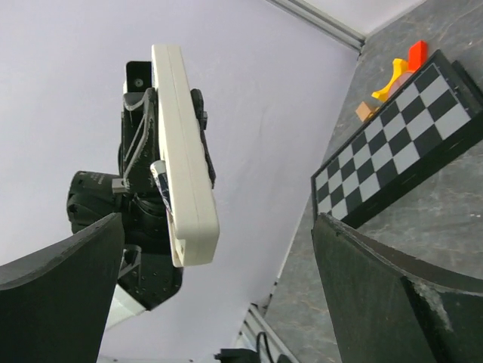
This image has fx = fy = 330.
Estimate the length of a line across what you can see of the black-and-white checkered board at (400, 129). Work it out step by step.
Physical size ≈ 27.8 cm
Edge pixels: (316, 194), (451, 90)
Size in the image = √((451 − 316)² + (194 − 90)²) = 170 px
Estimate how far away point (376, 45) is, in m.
0.726
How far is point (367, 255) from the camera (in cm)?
9.5
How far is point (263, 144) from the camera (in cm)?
80.6
